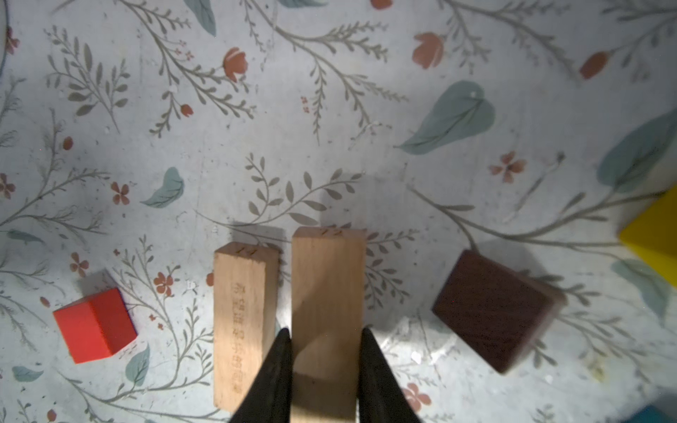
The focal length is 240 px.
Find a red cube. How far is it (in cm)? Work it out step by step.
Location: (95, 323)
Edge pixels: (84, 298), (108, 356)
Size in pixels = sqrt((108 - 84)^2 + (356 - 298)^2) = 63 px
Physical size: about 3.1 cm
Depth = focal length * physical size / size in pixels = 240 * 3.1 / 63 = 11.8 cm
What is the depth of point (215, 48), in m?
0.102
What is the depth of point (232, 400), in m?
0.111
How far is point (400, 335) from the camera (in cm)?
10.6
